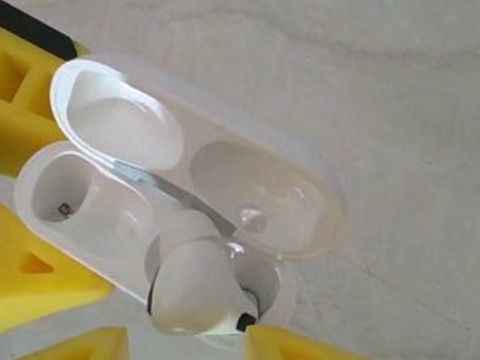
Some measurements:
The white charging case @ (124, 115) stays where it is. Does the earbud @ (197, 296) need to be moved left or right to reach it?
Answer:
Left
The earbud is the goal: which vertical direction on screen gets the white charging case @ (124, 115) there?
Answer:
Down
